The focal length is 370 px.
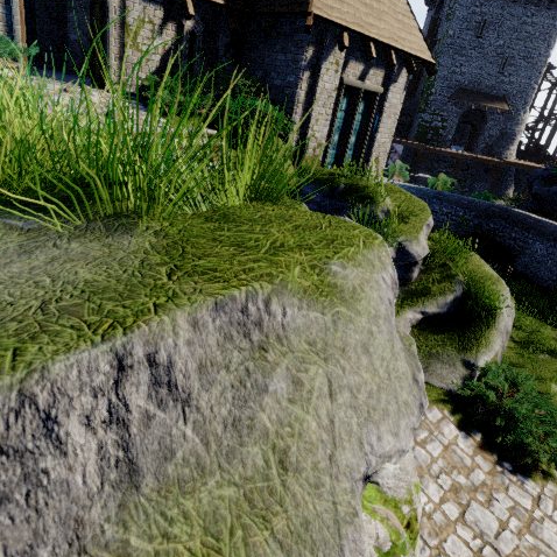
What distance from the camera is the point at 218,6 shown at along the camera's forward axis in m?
10.9

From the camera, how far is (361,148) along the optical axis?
14.0 metres

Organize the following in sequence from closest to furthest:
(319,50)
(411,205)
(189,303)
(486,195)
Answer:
1. (189,303)
2. (411,205)
3. (319,50)
4. (486,195)

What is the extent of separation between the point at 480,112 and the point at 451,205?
958 inches

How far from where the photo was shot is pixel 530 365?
35.2 ft

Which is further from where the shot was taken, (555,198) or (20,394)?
(555,198)

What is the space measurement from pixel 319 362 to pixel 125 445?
759mm

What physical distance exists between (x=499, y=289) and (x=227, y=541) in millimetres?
9464

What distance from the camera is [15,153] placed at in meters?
2.01

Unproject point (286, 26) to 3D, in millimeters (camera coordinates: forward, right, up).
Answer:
(10533, 230, 7609)

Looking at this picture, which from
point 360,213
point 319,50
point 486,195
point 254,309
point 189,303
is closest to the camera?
point 189,303

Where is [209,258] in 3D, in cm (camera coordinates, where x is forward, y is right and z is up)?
(153, -29, 9)

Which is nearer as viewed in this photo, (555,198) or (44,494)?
(44,494)

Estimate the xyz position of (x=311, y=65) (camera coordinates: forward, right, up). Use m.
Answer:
(10.62, 1.00, 6.40)

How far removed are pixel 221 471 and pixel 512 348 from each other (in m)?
13.0

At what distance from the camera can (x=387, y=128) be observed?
14182mm

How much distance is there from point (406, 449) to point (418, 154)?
123 ft

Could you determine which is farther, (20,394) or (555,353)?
(555,353)

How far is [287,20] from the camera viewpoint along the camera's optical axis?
10.5 meters

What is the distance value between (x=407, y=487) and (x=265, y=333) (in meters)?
0.98

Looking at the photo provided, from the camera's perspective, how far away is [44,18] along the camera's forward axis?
12.5 meters

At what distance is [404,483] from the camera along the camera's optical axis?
5.64 ft

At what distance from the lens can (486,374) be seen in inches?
306
